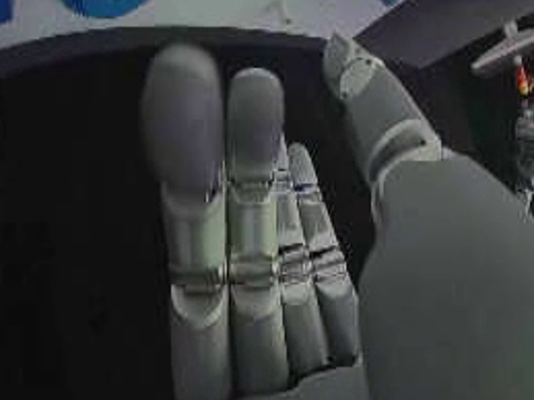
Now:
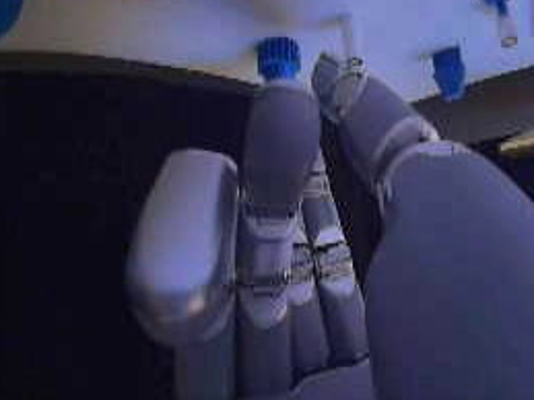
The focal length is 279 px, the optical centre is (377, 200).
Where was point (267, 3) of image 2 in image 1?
out of view
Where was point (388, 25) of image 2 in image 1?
out of view
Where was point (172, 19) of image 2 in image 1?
out of view
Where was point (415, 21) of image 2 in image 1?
out of view
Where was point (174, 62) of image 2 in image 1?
[220, 22]
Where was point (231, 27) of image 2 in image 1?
out of view
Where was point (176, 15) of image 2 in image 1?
out of view
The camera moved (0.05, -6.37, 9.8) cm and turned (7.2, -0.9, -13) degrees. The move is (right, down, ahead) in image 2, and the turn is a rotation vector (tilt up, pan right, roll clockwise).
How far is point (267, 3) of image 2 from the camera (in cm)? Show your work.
Same point in image 1: out of view, so can't triangulate
Depth by eye ≈ 9.4 cm
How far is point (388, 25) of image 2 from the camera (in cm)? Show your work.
Same point in image 1: out of view, so can't triangulate
Depth by eye ≈ 12.9 cm
